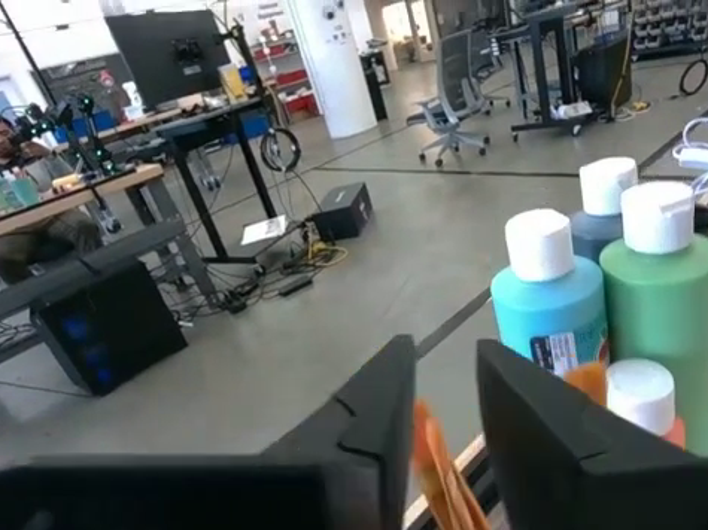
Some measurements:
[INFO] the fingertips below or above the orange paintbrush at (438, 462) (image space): above
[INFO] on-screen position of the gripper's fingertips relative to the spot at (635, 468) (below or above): above
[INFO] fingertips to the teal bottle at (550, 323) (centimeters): 10.5
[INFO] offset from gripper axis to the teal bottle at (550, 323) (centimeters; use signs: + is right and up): [5.2, -3.3]
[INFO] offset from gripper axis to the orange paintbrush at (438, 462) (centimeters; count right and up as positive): [-0.1, -2.5]
